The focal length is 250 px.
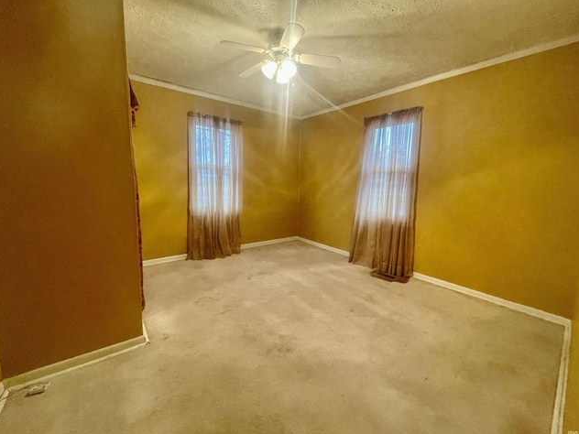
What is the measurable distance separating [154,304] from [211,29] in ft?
8.44

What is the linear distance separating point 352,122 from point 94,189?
11.5 ft

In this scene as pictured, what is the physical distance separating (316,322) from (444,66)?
9.83ft

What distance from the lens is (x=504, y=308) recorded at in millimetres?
2492

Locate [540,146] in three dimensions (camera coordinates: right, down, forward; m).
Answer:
(2.31, -0.65, 2.26)

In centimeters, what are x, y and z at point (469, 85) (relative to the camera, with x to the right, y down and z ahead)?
(195, -142, 266)

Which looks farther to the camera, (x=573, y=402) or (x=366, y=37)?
(x=366, y=37)

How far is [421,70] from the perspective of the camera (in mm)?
2764

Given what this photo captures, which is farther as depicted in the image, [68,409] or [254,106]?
[254,106]

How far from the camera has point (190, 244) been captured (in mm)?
3766

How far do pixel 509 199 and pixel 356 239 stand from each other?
183 centimetres

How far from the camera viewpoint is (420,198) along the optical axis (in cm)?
314

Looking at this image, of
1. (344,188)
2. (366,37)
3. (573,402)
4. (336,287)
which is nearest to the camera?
(573,402)

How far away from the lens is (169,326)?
81.8 inches

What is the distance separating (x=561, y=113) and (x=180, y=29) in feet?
11.1

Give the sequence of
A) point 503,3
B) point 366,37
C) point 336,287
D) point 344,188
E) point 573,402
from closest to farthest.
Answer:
point 573,402 < point 503,3 < point 366,37 < point 336,287 < point 344,188

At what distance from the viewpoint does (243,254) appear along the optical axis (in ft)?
13.6

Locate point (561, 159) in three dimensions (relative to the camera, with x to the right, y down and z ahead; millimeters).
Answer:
(2403, -505, 2171)

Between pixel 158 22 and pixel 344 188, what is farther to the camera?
pixel 344 188

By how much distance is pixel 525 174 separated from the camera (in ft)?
7.74

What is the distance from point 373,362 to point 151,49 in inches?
134

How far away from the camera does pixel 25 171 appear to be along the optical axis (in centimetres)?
137

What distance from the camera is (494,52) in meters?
2.36
